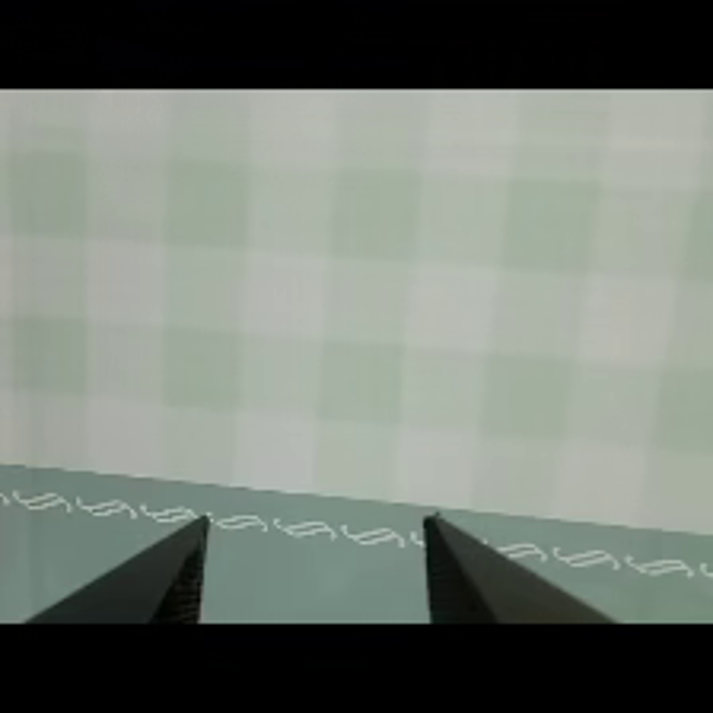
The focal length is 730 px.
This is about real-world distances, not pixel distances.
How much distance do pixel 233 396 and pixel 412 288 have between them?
4.05 inches

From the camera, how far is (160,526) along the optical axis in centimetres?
38.6

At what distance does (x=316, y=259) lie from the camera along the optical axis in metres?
0.349

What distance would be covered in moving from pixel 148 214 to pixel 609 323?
22.5cm

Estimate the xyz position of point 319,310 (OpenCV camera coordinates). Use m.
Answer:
(0.005, -0.042, 0.354)

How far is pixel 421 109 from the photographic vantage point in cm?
33.0

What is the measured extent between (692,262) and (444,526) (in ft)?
0.728

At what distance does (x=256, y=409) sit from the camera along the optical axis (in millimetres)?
368

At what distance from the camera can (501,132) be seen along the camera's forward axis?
32.8cm

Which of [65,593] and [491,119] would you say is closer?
[491,119]

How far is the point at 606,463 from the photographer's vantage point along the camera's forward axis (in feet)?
1.163

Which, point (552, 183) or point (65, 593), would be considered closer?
point (552, 183)

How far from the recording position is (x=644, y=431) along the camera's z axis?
13.76 inches

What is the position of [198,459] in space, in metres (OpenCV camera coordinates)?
(-0.057, 0.032, 0.377)

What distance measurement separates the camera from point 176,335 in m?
0.364

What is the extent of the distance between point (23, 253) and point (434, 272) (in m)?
0.202

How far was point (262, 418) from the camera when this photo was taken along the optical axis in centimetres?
36.8

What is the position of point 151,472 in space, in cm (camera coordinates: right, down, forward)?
(-8.2, 3.9, 38.1)

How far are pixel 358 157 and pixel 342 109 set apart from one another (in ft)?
0.073

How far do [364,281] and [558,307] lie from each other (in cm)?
9.1
